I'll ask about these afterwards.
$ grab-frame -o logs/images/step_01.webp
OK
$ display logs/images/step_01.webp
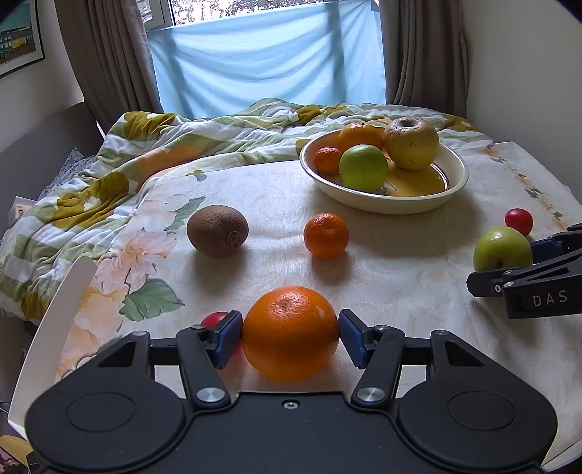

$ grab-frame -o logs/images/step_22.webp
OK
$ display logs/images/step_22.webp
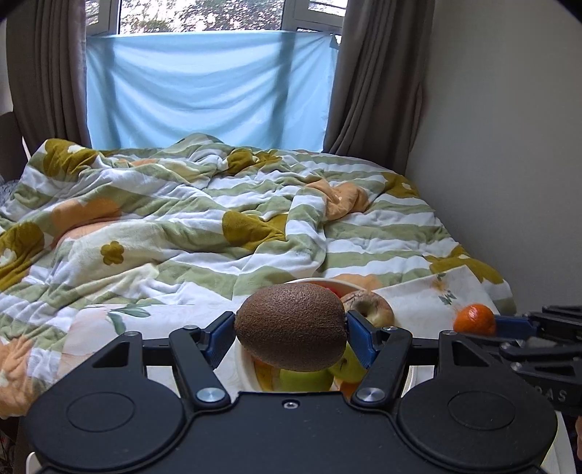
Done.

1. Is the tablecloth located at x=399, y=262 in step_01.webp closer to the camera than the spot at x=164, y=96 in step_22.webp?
yep
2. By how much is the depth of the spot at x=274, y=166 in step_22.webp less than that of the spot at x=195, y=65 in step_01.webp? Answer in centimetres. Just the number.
20.2
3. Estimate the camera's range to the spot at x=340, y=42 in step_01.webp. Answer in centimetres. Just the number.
111.9
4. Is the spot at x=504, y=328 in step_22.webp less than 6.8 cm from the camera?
nope
